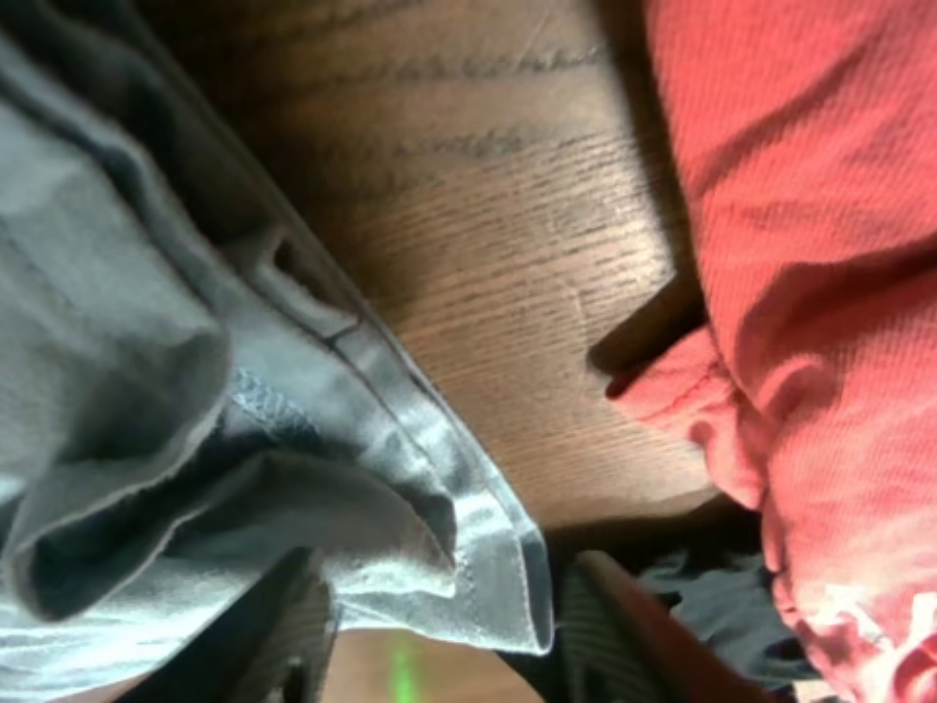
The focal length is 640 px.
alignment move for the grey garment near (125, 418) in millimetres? 43 millimeters to the left and 27 millimeters up, roughly.
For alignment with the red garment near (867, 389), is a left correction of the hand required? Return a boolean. False
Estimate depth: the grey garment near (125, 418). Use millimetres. Looks like 85 millimeters.
